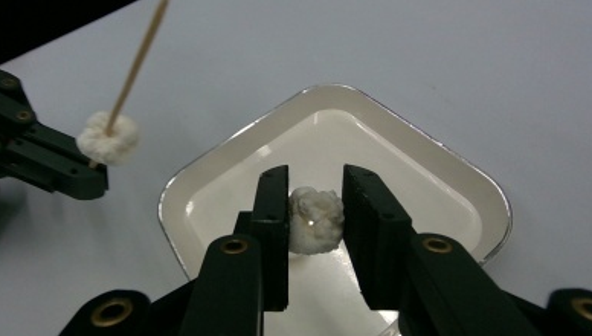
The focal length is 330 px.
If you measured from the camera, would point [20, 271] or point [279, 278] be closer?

Looks like point [279, 278].

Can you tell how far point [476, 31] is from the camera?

Roughly 27 cm.

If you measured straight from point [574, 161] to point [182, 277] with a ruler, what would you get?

About 23 cm.

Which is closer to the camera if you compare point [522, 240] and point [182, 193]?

Point [522, 240] is closer to the camera.

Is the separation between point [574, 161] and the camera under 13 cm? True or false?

false

